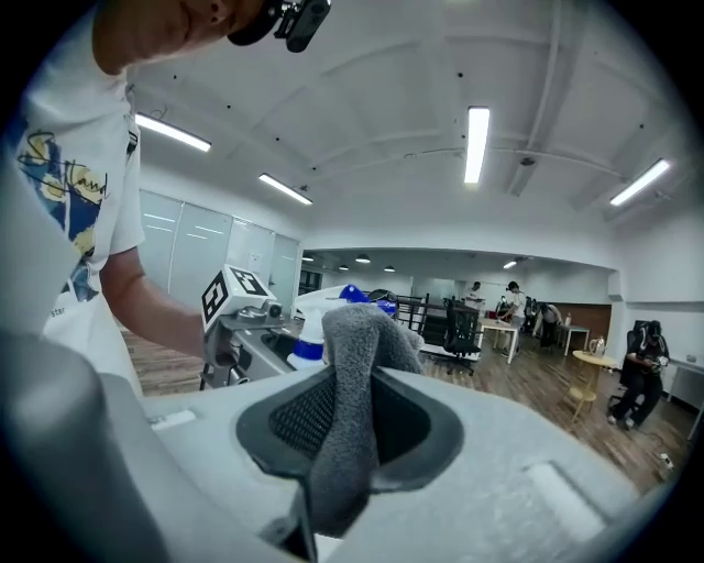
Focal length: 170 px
- more distant of point (320,143) / point (218,366): point (320,143)
- camera depth of point (472,366): 2.34 metres
- farther target (point (405,163), point (282,227)): point (282,227)
- distance from camera to point (286,282): 4.34 metres
